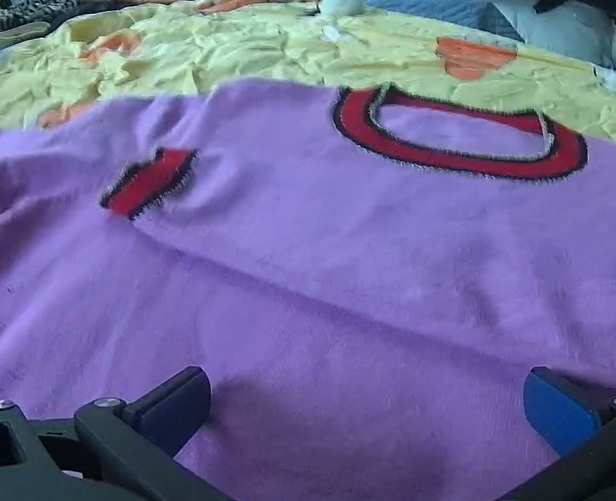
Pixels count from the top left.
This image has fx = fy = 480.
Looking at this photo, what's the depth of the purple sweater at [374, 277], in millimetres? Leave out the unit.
189
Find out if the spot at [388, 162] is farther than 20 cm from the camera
Yes.
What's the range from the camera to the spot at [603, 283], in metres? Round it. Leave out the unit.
0.18
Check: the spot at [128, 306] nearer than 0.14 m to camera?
No.
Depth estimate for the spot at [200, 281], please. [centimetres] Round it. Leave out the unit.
19
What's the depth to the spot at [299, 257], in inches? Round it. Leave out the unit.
8
